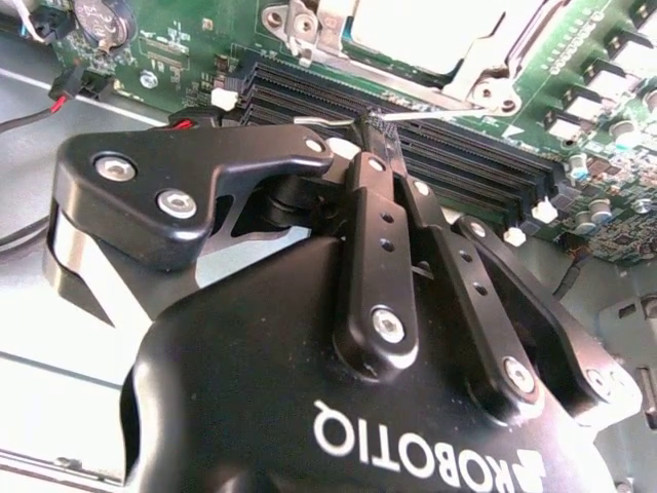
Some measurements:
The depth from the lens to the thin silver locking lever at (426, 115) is 17 cm.
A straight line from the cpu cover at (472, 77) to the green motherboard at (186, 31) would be 11 cm long.
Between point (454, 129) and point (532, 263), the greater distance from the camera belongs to point (532, 263).
